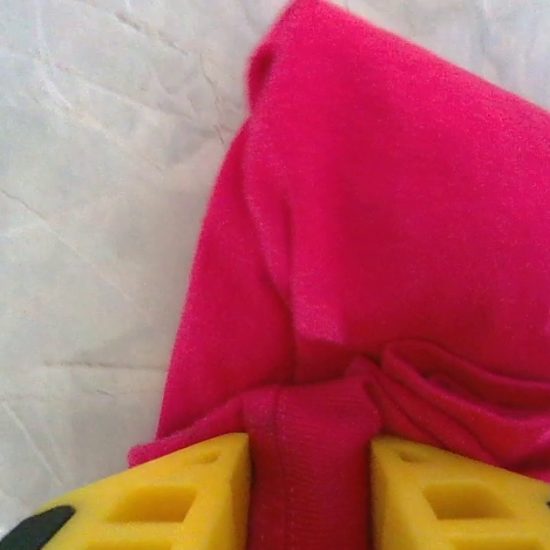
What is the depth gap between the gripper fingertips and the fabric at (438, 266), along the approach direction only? The forward offset of the fabric at (438, 266) from the gripper's fingertips along the tool axis is 24 millimetres.
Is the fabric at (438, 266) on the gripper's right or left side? To bring the tool in line with the fabric at (438, 266), nudge it right.
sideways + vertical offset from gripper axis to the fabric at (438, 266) The sideways and vertical offset from the gripper's axis to the fabric at (438, 266) is 28 millimetres right and 32 millimetres up.
